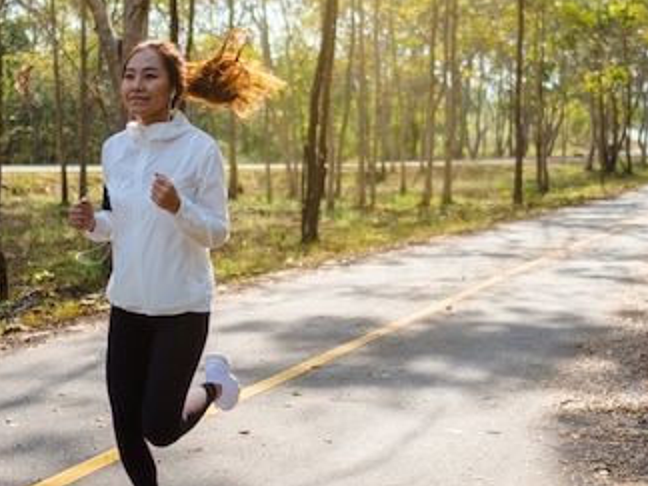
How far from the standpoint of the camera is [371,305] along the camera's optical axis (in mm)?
11301

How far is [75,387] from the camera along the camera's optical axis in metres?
7.31

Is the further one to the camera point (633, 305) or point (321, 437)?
point (633, 305)

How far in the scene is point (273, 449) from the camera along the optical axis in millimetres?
5964

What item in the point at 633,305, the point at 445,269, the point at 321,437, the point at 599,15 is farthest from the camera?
the point at 599,15

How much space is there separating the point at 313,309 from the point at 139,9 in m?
4.64

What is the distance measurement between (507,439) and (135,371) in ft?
8.89

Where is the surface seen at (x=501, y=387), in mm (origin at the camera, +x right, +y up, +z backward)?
(1266, -1027, -7607)

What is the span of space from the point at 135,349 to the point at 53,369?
12.2 ft

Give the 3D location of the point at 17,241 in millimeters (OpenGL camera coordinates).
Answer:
(-6151, 44, -21112)

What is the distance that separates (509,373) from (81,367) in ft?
10.6

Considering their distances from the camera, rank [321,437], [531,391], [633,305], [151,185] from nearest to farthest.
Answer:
1. [151,185]
2. [321,437]
3. [531,391]
4. [633,305]

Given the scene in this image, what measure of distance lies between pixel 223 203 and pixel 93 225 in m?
0.56

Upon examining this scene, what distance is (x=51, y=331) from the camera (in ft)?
31.7

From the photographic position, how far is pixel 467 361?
8446 millimetres

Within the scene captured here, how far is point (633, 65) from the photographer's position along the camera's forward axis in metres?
53.6

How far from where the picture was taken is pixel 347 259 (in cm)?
1643

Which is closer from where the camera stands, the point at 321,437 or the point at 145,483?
the point at 145,483

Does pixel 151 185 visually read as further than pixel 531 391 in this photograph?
No

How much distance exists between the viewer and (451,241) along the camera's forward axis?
1919 cm

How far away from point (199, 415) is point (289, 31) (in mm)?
35353

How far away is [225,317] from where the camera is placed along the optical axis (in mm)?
10477

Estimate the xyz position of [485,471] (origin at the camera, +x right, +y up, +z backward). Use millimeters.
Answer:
(853, -1206, -5659)
